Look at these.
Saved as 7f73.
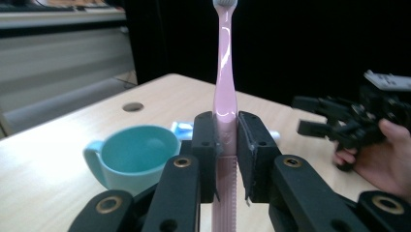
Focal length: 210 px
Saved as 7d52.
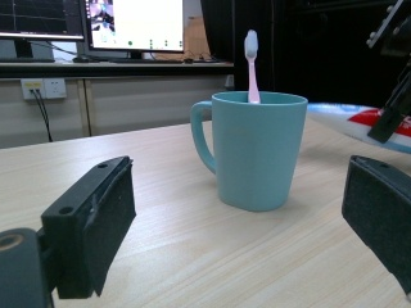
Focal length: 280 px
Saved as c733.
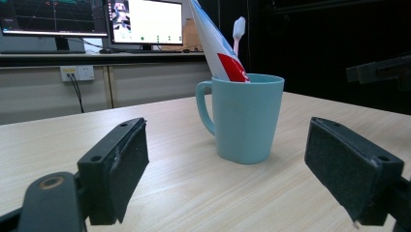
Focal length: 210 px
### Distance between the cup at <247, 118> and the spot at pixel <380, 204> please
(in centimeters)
17.5 cm

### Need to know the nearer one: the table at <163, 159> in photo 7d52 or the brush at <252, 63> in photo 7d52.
the brush

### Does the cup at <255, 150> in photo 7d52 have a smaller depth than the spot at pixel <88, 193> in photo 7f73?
yes

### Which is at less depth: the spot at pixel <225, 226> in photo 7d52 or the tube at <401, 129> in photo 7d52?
the spot at pixel <225, 226> in photo 7d52

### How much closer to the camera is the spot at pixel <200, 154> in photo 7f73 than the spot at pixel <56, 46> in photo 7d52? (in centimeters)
147.8 cm

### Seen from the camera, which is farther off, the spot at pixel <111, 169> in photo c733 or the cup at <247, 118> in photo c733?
the cup at <247, 118> in photo c733

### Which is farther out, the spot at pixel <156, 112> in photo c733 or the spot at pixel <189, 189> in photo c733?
the spot at pixel <156, 112> in photo c733

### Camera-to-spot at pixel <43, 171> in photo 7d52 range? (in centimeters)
34.2 cm

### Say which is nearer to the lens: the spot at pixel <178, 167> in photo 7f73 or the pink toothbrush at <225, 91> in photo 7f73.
the spot at pixel <178, 167> in photo 7f73

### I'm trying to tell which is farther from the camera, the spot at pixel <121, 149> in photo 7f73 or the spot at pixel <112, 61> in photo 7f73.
the spot at pixel <112, 61> in photo 7f73

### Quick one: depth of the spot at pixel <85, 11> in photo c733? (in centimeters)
144.4 cm

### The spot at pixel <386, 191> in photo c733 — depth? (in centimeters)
6.1 cm

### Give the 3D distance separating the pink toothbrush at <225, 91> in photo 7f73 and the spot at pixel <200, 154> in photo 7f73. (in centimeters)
4.1 cm

